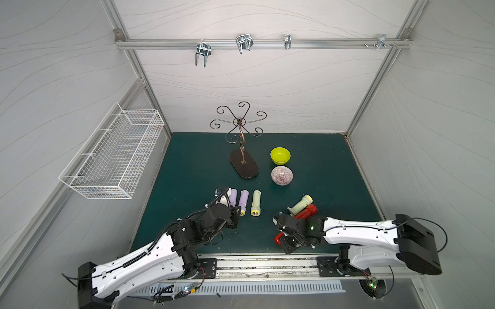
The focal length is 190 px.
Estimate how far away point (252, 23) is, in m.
0.789
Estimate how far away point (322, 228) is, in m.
0.563
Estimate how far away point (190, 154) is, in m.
1.131
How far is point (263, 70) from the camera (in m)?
0.942
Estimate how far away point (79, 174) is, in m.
0.575
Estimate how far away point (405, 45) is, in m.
0.807
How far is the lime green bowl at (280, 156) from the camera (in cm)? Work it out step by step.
Real size ≈ 11.5 cm
Endpoints: (270, 156), (290, 156)
Size in pixels = 290 - 270 = 20 px
Distance = focal length × real size / size in pixels = 190 × 11.5 / 20 = 109.2 cm
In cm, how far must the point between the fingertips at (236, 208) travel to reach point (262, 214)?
17.9
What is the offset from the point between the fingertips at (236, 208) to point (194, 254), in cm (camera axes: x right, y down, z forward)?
-14.5, 14.1, -8.4
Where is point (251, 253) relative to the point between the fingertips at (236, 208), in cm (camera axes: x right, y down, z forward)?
6.0, 21.0, 5.0
